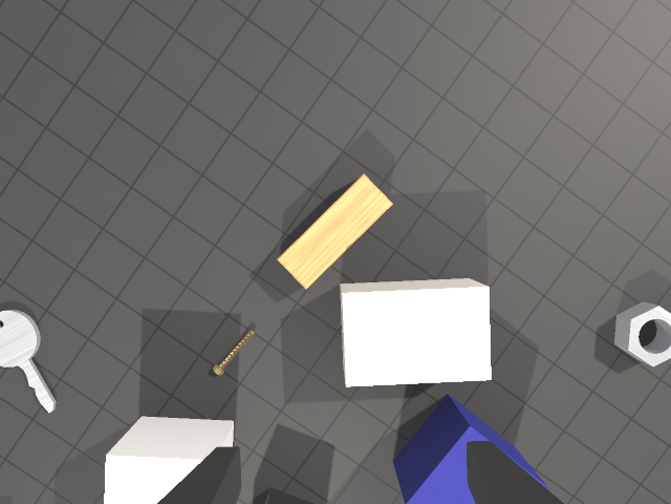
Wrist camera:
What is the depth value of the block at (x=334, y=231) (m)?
0.258 m.

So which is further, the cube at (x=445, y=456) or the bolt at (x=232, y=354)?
The bolt.

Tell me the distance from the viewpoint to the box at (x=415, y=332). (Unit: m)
0.245 m.

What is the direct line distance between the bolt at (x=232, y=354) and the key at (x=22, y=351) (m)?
0.102 m.

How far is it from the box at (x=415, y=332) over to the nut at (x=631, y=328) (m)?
0.109 m.

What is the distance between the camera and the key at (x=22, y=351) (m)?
0.274 m.

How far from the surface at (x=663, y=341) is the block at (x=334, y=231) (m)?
0.170 m.

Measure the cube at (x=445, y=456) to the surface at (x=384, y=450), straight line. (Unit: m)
0.051 m.

